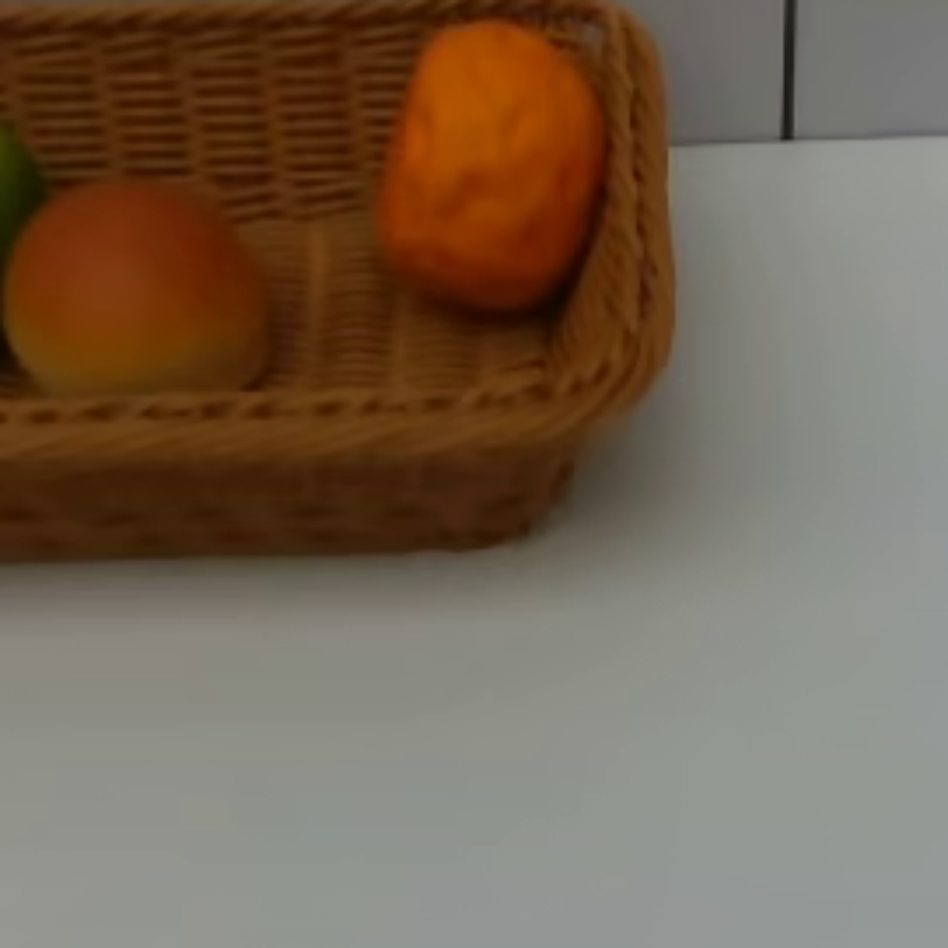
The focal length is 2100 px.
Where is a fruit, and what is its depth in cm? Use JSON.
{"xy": [501, 134], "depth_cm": 54.4}
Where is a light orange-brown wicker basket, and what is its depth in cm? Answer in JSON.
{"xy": [407, 425], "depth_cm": 48.1}
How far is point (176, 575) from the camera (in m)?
0.551
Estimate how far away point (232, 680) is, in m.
0.523
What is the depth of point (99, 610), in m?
0.543
